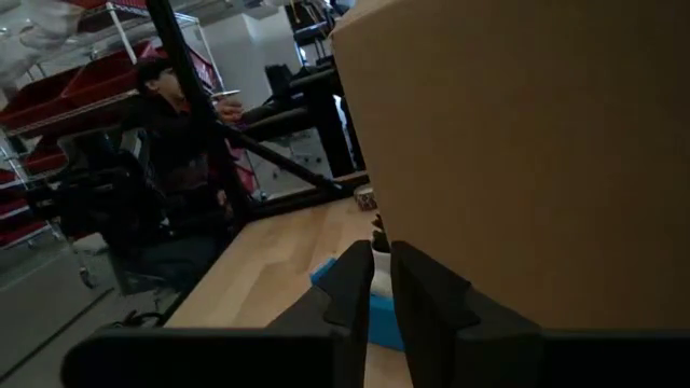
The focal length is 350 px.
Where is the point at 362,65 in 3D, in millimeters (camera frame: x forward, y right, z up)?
(128, 6, 48)

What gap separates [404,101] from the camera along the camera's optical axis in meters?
0.13

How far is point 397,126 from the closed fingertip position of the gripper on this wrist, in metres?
0.05

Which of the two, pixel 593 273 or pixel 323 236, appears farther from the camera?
pixel 323 236

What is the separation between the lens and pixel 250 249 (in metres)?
0.67

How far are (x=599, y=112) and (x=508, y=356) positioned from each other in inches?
3.76

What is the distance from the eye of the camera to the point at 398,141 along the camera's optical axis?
13.2 cm

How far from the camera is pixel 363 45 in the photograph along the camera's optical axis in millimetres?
125

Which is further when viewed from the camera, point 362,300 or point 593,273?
point 593,273

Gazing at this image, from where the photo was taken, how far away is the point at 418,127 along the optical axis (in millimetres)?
126

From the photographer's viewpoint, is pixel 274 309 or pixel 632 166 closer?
pixel 632 166

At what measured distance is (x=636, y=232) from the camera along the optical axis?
0.366ft

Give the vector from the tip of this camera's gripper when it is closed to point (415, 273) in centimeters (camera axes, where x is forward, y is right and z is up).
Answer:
(-2.6, 0.6, 0.0)

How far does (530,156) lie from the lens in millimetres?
115

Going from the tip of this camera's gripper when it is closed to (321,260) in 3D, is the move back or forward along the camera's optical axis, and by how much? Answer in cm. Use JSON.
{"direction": "forward", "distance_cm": 44.0}

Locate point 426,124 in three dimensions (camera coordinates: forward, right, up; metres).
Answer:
(0.125, 0.028, 0.025)

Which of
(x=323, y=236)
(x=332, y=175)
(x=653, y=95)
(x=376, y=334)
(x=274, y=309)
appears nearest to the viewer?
(x=653, y=95)

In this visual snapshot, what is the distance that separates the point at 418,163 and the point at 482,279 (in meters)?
0.05

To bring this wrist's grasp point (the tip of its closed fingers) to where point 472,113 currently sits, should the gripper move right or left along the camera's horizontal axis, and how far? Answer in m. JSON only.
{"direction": "right", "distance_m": 0.032}

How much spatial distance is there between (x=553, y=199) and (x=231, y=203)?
784 millimetres

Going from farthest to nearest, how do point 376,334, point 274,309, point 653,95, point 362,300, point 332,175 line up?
point 332,175, point 274,309, point 376,334, point 653,95, point 362,300

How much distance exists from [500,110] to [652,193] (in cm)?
5.3

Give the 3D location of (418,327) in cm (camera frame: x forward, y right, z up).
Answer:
(8.1, 1.7, -3.1)

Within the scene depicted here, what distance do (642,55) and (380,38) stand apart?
0.257 feet

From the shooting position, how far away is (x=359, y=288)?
0.239 feet

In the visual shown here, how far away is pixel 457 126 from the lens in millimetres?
121
